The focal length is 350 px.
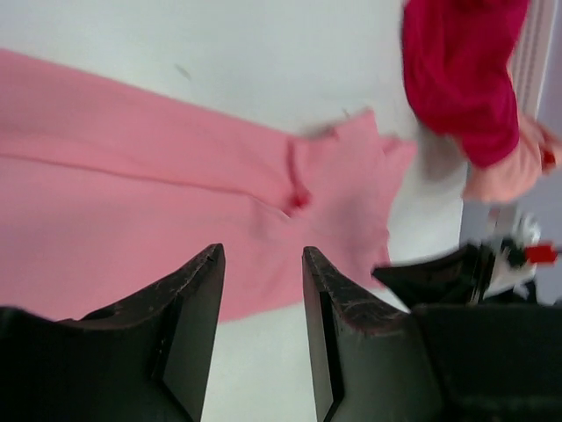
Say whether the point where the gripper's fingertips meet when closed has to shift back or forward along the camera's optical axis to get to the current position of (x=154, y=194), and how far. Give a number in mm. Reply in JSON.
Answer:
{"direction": "forward", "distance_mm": 121}

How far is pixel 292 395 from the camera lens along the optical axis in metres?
0.456

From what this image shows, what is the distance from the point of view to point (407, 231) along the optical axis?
573mm

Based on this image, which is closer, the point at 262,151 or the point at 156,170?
the point at 156,170

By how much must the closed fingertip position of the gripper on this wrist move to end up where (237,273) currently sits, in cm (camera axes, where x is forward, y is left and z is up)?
(19.2, 3.1, -4.2)

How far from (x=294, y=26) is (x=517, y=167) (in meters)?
0.378

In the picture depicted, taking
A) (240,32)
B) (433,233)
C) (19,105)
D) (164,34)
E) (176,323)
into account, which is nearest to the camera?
(176,323)

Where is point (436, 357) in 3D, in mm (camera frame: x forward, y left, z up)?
(32, -15, -14)

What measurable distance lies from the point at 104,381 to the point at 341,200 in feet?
1.305

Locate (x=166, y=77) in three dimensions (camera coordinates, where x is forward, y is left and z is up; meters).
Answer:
(0.259, 0.082, 0.103)

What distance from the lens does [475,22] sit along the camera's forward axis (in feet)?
1.384

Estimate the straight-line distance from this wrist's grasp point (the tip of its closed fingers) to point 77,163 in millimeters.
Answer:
161

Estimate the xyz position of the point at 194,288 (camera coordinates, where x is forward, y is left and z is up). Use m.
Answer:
(0.099, 0.023, -0.021)

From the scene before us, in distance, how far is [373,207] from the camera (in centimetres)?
48.7

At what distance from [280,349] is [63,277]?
264mm

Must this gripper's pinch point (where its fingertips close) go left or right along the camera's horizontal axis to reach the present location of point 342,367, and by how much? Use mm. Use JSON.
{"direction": "right", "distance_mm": 17}

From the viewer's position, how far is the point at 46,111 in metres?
0.215

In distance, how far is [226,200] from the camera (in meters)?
0.317

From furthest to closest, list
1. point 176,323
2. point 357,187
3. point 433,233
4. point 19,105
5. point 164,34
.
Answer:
point 433,233, point 357,187, point 164,34, point 19,105, point 176,323

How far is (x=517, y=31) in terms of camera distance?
418 millimetres

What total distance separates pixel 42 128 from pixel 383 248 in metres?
0.456

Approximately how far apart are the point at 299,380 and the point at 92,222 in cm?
34.4

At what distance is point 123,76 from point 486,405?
269mm

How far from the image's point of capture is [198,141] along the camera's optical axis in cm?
28.7

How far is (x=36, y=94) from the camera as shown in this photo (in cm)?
21.0

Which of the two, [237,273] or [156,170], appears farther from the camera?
[237,273]

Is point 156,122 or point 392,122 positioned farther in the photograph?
point 392,122
